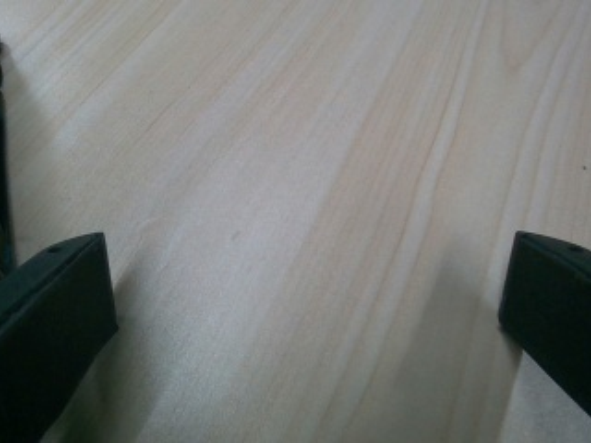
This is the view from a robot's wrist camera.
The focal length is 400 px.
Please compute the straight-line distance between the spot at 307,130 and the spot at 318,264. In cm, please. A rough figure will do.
4 centimetres
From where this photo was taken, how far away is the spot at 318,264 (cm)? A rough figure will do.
10 centimetres
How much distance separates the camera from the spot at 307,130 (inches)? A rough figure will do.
5 inches
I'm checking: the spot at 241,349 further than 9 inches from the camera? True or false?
false
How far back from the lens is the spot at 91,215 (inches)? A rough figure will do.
4 inches
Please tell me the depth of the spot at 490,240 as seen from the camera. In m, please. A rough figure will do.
0.11 metres
